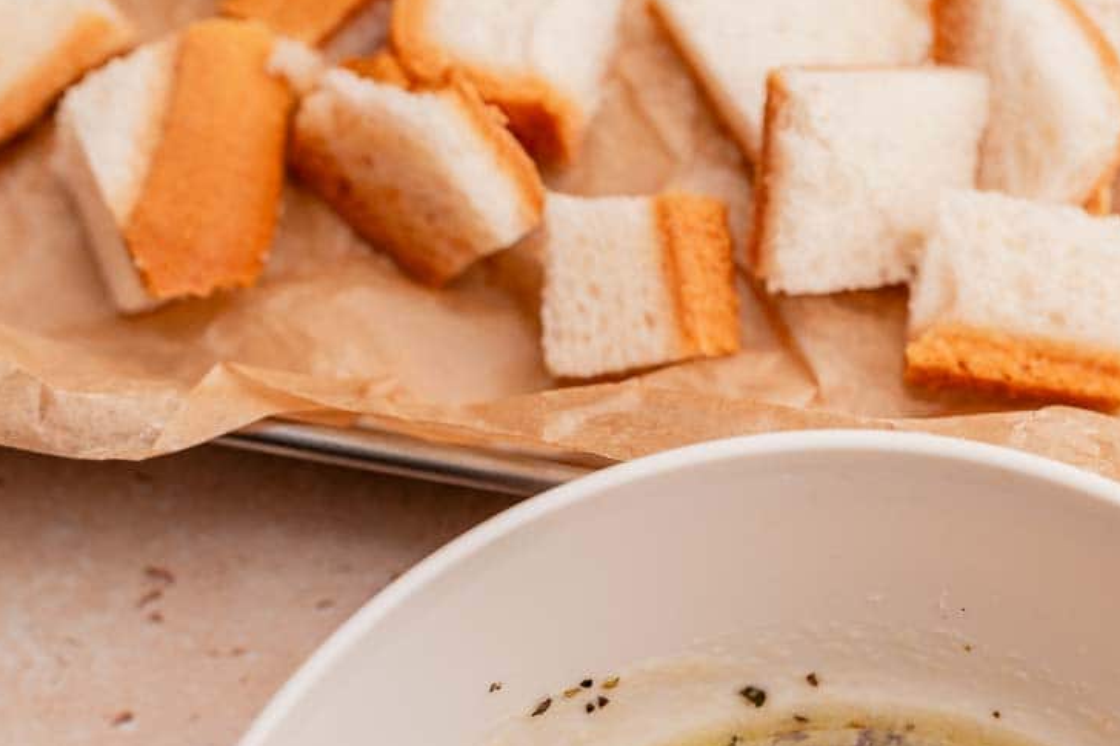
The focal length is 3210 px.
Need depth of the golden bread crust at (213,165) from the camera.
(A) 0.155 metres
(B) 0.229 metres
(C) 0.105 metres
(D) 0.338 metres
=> (D)
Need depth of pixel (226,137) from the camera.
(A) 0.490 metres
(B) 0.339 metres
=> (B)
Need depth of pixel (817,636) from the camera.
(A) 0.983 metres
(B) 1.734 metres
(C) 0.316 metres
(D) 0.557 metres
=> (C)
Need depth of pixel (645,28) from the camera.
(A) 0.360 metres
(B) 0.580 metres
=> (A)
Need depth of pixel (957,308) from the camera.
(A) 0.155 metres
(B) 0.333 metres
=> (B)
